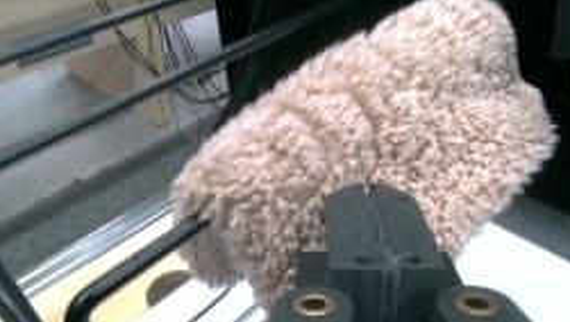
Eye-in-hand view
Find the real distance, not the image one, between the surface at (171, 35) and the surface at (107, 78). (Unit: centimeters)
33.9

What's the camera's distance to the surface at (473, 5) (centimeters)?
16.4

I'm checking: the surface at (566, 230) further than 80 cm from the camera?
yes

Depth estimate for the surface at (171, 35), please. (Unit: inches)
63.4

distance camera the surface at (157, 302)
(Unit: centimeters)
42.3

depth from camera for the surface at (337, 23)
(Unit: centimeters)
134.9

